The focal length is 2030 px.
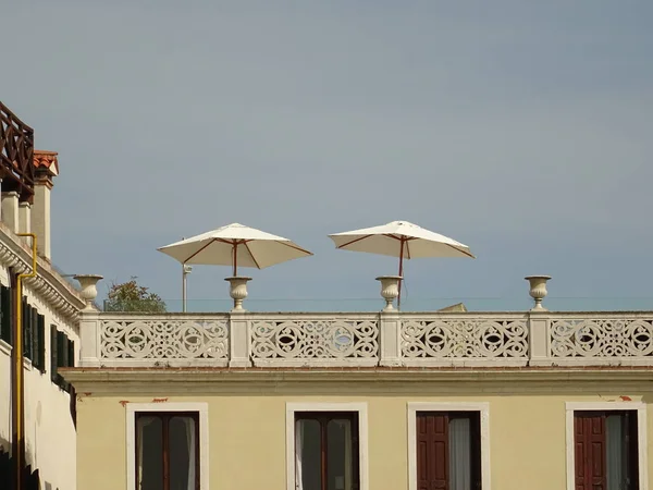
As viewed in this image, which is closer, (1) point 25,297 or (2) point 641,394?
(2) point 641,394

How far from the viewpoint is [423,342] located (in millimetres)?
37219

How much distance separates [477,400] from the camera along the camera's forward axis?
121 ft

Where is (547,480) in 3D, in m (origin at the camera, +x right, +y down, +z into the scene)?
(4.02, 4.28, 36.81)

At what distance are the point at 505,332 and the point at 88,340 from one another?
24.9 feet

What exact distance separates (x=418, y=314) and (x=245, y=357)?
10.7ft

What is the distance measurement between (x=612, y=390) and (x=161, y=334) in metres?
8.26

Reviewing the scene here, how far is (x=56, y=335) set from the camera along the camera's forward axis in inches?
1882

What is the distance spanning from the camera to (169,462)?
36625 millimetres

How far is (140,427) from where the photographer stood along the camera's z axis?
1443 inches

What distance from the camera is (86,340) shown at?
36.7 metres

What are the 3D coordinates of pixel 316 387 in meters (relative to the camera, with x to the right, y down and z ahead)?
(-0.19, 2.58, 36.81)

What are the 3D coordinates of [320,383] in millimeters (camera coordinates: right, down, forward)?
(-109, 2518, 36781)

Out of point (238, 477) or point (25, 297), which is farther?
point (25, 297)

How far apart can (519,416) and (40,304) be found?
13.7 meters

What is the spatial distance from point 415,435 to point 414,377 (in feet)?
3.47

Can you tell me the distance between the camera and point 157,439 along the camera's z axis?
121 ft

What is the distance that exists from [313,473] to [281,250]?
5739mm

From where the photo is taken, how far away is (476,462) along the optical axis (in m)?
36.9

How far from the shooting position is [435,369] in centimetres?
3675
